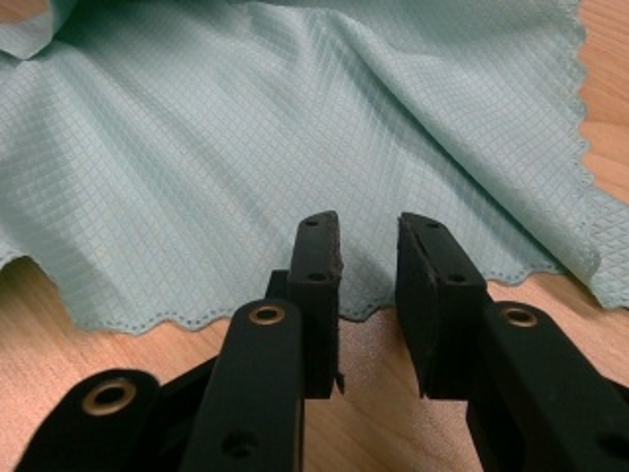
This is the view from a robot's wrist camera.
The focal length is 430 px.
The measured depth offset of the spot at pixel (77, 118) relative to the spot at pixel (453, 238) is 6.1 cm.
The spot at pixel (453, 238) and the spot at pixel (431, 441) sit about 4.6 cm from each other.
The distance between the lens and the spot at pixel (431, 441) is 9.3 cm.
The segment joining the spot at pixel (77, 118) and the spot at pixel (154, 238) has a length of 5.6 cm.
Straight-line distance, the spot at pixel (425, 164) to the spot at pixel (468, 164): 1.3 cm.
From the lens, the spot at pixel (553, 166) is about 13.0 cm away.
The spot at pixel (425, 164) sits 13.2 cm from the camera.
